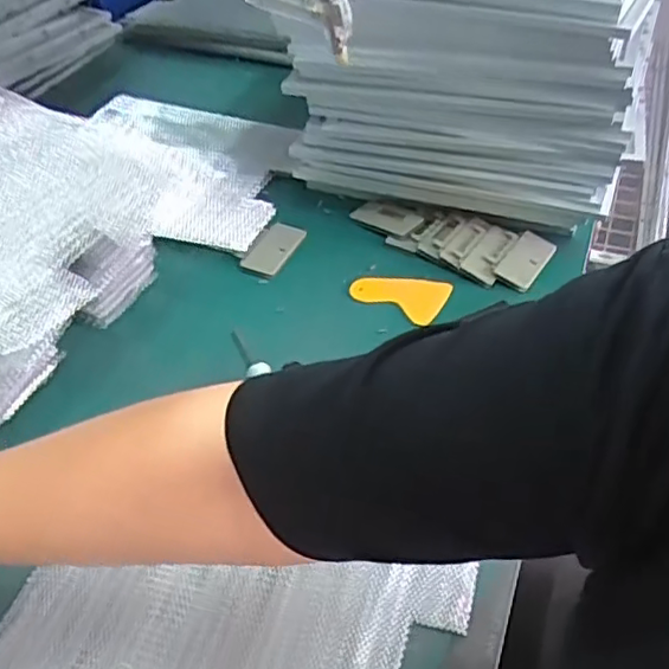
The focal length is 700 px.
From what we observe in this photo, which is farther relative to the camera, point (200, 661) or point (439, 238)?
point (439, 238)

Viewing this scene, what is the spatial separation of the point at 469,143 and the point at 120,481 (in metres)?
0.547

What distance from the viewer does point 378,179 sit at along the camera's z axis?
2.692 ft

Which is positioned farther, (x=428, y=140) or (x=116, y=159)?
(x=428, y=140)

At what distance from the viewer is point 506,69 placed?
67.4cm

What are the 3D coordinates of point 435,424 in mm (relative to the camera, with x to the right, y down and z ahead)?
(43, 38, 292)

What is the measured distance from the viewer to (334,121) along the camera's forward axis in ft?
2.554

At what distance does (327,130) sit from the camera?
78.8 cm

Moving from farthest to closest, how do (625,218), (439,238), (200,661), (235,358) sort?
1. (625,218)
2. (439,238)
3. (235,358)
4. (200,661)

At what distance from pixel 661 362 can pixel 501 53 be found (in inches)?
20.38

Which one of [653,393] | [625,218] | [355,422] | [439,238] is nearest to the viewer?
[653,393]

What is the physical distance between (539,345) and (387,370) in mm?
70

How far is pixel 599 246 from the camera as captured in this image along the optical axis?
1098mm

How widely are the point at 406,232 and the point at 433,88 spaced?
169 millimetres

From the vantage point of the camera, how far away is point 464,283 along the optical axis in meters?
0.754

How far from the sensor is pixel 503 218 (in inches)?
31.14

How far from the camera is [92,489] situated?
1.126 feet

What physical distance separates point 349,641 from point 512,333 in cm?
29.7

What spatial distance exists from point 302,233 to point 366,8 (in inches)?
9.73

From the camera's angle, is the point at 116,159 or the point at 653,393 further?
the point at 116,159

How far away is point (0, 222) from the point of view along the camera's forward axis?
0.623 metres

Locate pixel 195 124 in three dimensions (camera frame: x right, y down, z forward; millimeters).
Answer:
(-190, -288, 999)

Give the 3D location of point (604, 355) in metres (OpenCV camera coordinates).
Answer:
(0.098, 0.008, 0.247)
